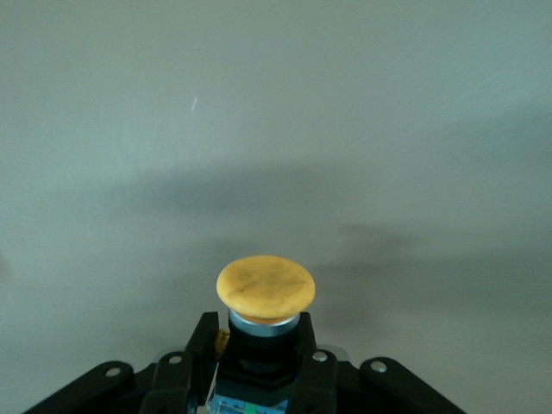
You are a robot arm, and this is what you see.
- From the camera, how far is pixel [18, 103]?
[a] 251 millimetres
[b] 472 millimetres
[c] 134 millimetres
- [a]
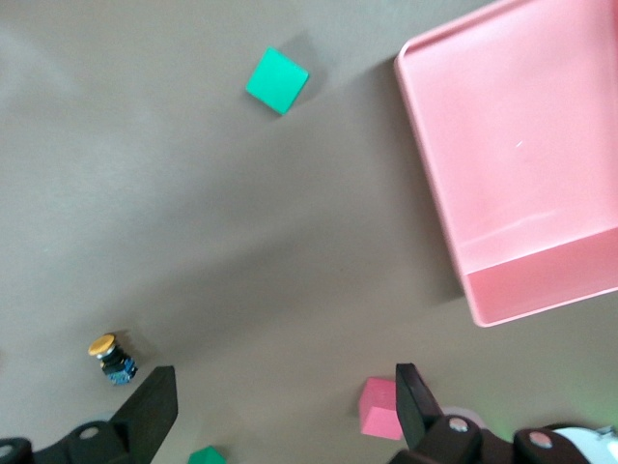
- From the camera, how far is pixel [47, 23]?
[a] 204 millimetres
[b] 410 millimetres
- [b]
